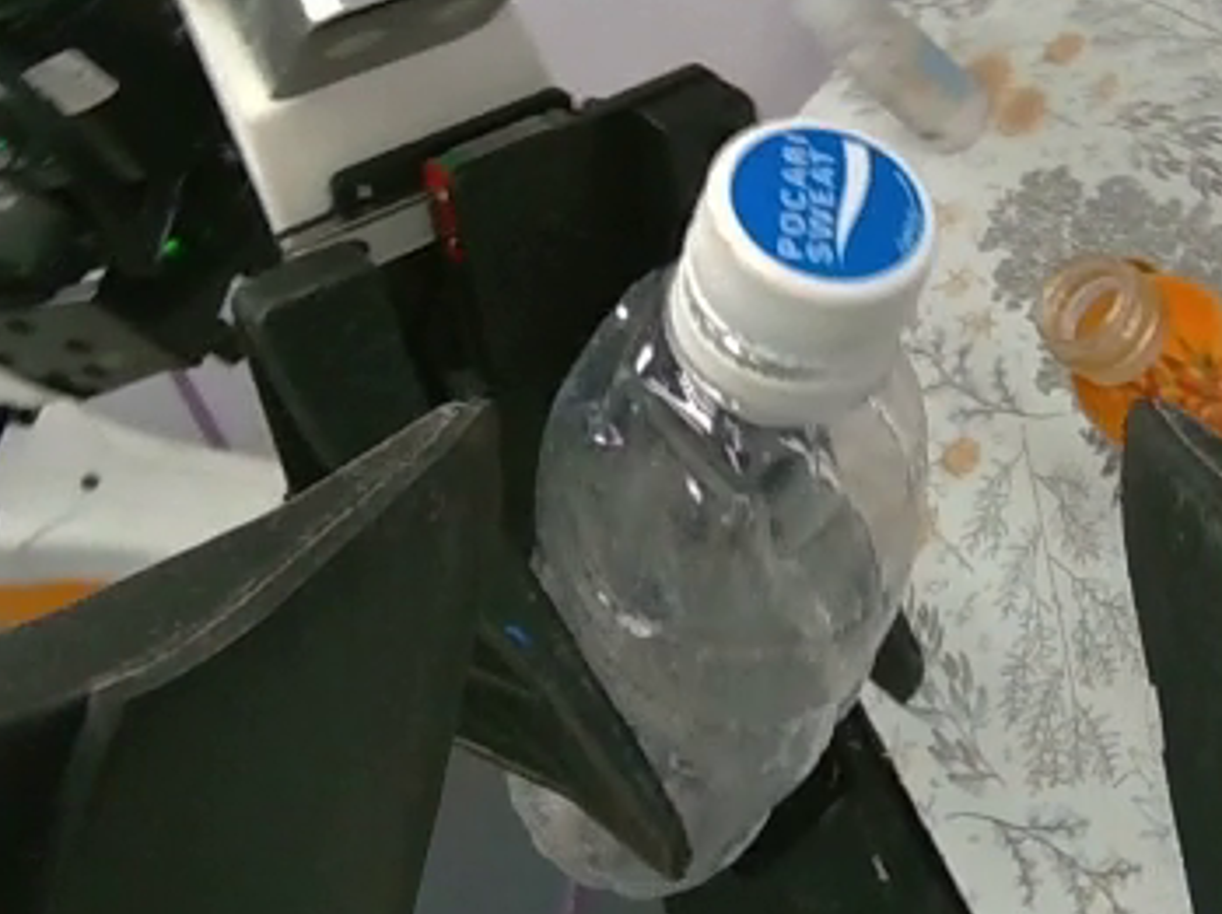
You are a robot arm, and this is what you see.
Is a leftward move in the image the correct choice for getting from the white cap near [807, 257] to the labelled bottle near [1136, 330]?

No

After exchanging the positions of the white cap near [807, 257] and the labelled bottle near [1136, 330], would the camera see the labelled bottle near [1136, 330] as the nearer of the two?

Yes

Suppose the robot picks up the white cap near [807, 257], then the labelled bottle near [1136, 330]. Which way does its hand move between the picks, left or right?

Right

If the labelled bottle near [1136, 330] and the white cap near [807, 257] were lined up directly in front of the lens without changing how far each is from it, which would stay fully visible, the white cap near [807, 257] or the labelled bottle near [1136, 330]?

The white cap

